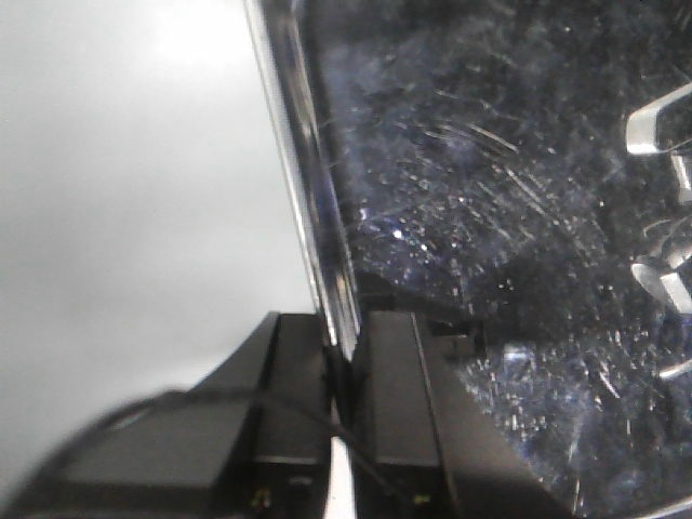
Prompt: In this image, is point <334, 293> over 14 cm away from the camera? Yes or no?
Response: yes

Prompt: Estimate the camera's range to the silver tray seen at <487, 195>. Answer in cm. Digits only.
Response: 17.7

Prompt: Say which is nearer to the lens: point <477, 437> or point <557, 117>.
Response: point <477, 437>

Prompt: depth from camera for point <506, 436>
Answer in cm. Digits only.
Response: 18.8

